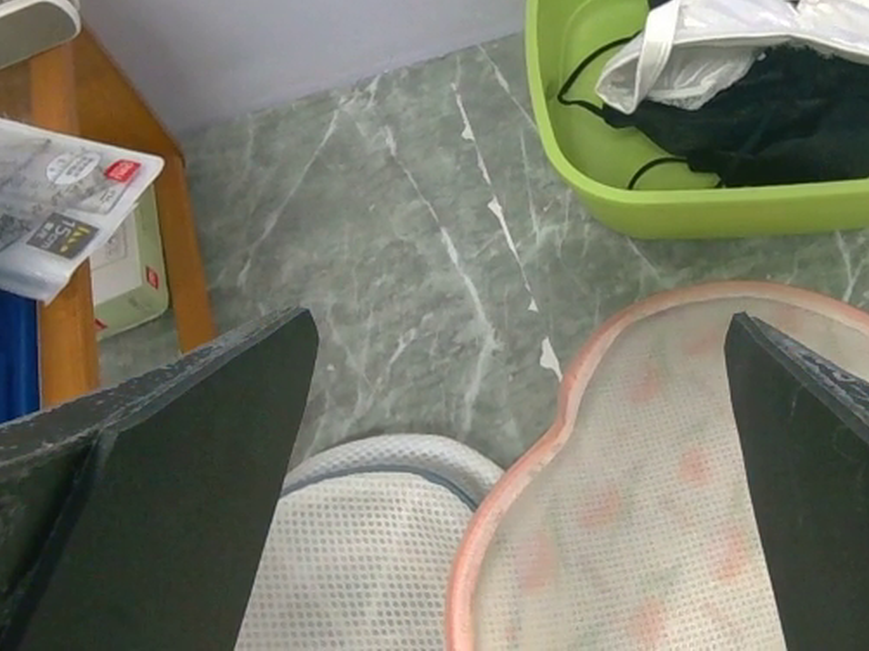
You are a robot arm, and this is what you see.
The pink edging at pixel (786, 295) on the left side of the tool?
no

Tell me the distance between the camera and the pink edging at pixel (786, 295).
46.1 cm

